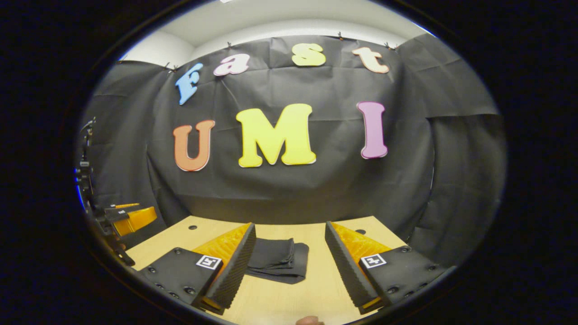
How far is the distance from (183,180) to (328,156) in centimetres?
77.3

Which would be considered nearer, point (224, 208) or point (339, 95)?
point (339, 95)

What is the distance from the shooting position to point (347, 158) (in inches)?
24.07

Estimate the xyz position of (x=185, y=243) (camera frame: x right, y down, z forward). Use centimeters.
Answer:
(-47.8, 40.3, 44.2)

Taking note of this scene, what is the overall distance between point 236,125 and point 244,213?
0.51m

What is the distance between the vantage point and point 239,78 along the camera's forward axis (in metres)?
0.62

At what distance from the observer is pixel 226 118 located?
2.100 feet

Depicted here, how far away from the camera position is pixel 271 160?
0.64 meters

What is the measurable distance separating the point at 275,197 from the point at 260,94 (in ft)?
1.88

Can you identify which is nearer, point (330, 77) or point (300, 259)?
point (300, 259)

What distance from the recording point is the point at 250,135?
63.3cm

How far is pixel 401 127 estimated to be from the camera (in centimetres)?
58.2

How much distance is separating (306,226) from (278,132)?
21.25 inches

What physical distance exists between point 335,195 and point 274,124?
0.47m

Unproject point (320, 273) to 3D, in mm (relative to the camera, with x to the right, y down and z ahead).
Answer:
(94, 370, 318)

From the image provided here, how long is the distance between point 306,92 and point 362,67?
0.44 metres

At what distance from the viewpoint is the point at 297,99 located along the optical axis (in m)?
0.62

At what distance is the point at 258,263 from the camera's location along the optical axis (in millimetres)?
380

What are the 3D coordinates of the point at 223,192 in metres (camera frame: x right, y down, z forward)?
(-0.333, 0.147, 0.667)

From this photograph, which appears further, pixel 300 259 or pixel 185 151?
pixel 185 151

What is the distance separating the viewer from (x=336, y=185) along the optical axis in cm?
63.5
